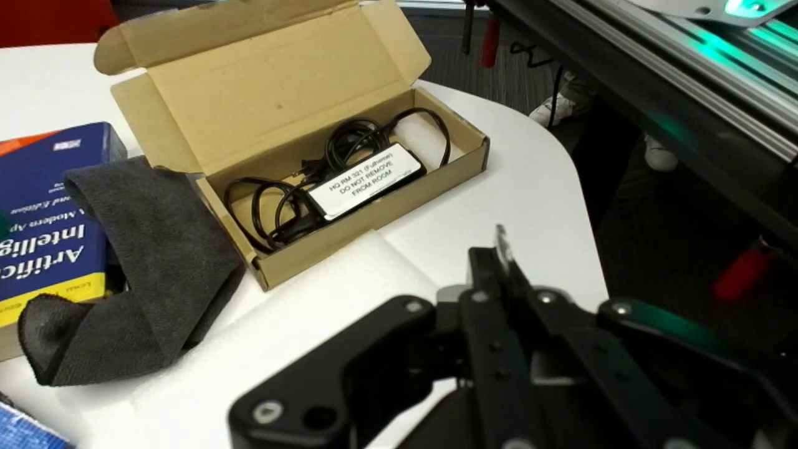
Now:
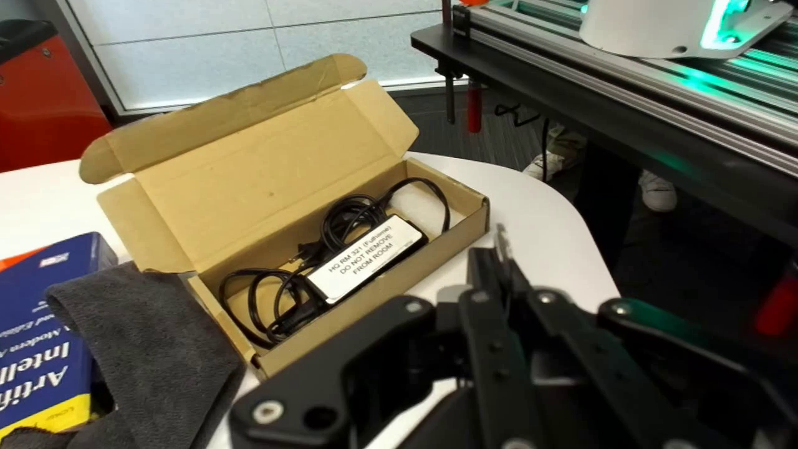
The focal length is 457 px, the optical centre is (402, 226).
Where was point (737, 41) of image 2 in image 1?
[761, 9]
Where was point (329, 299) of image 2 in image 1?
[327, 216]
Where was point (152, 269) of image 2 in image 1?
[162, 166]
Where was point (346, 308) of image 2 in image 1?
[342, 227]
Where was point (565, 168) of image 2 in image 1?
[574, 114]
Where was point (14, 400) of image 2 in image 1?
[35, 270]
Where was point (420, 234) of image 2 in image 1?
[419, 165]
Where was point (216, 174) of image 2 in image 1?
[228, 80]
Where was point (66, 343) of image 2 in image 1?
[81, 225]
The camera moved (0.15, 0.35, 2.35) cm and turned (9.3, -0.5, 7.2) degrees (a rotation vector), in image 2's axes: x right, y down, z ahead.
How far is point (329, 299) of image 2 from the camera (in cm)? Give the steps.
Same point in image 1: (327, 216)
Lens distortion: small
With the camera's turn undone = (327, 216) rotated by (-9.3, 0.5, -7.2) degrees = (334, 300)
Shift in x = 334 - 329 = 5 px, too small to triangulate
Depth by eye ~ 38.3 cm
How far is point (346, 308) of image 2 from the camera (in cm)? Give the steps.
Same point in image 1: (342, 227)
Lens distortion: small
With the camera's turn undone = (342, 227) rotated by (-9.3, 0.5, -7.2) degrees = (350, 309)
Shift in x = 350 - 346 = 4 px, too small to triangulate
Depth by eye ~ 37.5 cm
